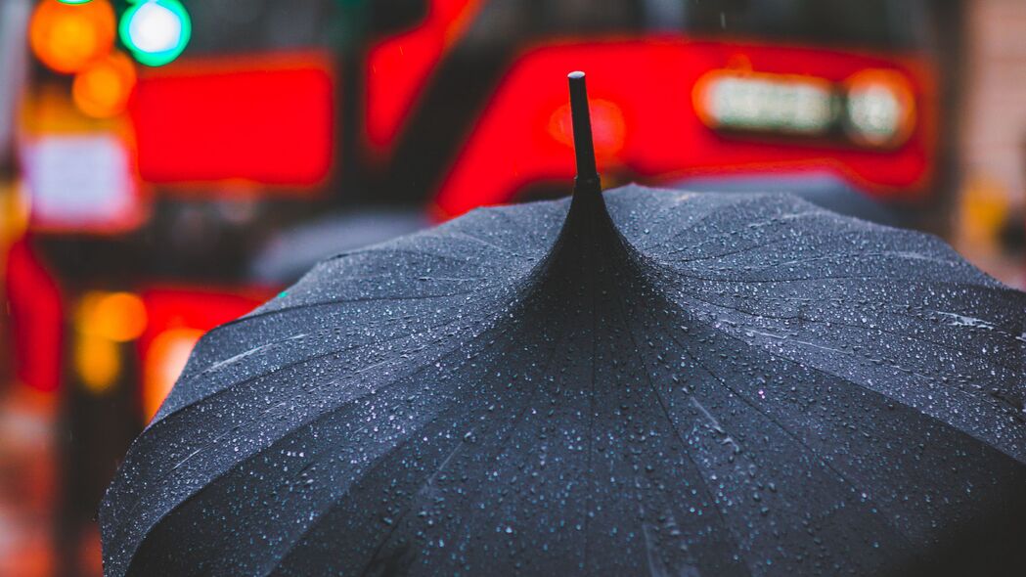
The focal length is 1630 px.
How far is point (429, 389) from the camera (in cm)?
106.1
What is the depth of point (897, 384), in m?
1.062
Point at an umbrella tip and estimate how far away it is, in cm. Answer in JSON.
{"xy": [582, 135], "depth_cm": 103.6}
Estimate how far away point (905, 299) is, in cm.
111.9
